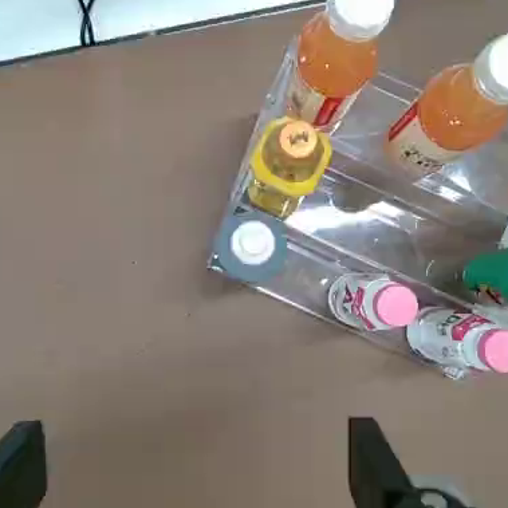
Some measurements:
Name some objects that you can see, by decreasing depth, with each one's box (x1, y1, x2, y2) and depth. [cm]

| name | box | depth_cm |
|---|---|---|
| white bottle pink cap | [373, 283, 418, 327] | 48.0 |
| blue bottle white cap | [231, 220, 276, 265] | 46.5 |
| yellow bottle | [247, 118, 331, 218] | 39.0 |

